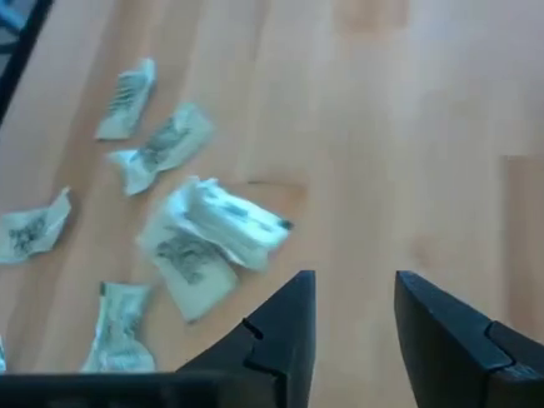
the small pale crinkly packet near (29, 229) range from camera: 229 millimeters
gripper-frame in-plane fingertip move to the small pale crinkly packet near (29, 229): left: 178 millimeters; down: 29 millimeters
